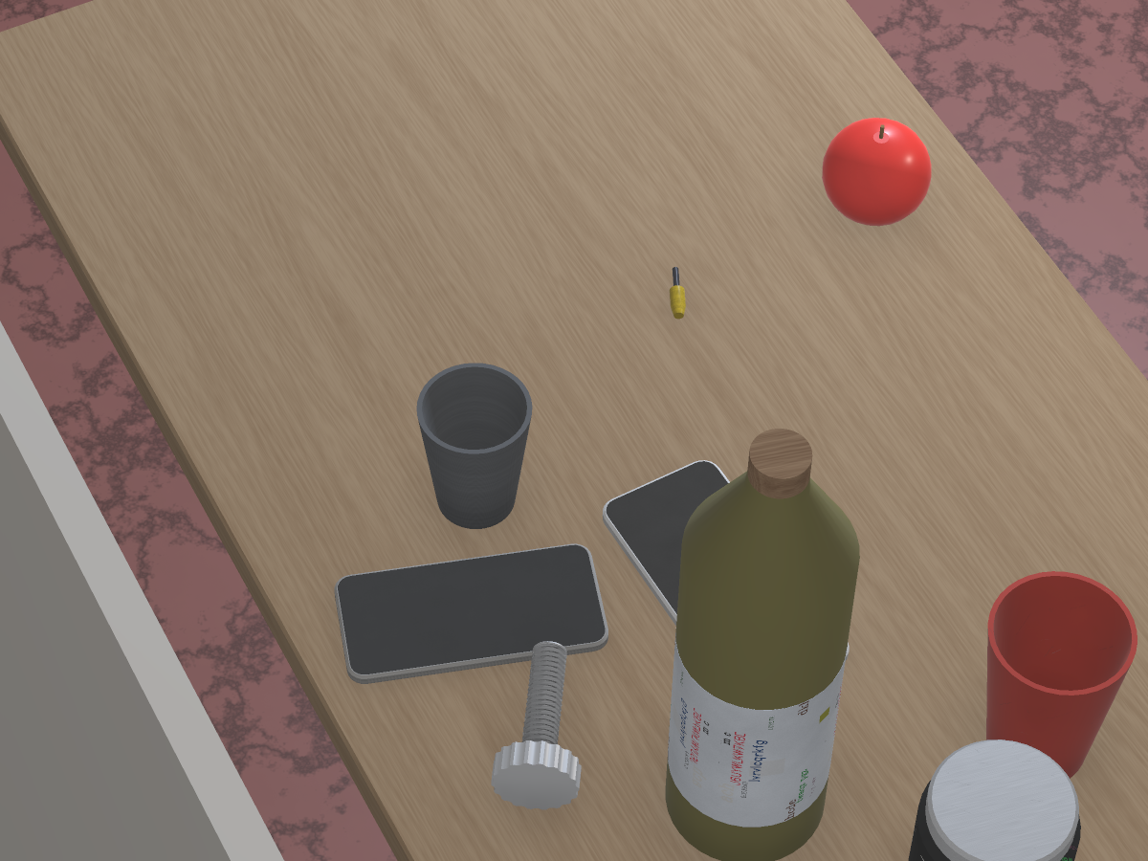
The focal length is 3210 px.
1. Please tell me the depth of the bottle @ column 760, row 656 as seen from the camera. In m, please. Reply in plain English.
Somewhere near 1.58 m.
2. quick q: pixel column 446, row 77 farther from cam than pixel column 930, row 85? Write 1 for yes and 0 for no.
0
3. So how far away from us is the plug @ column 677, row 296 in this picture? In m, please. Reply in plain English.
The plug @ column 677, row 296 sits about 1.97 m away.
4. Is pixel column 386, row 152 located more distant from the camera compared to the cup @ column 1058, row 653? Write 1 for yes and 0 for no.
1
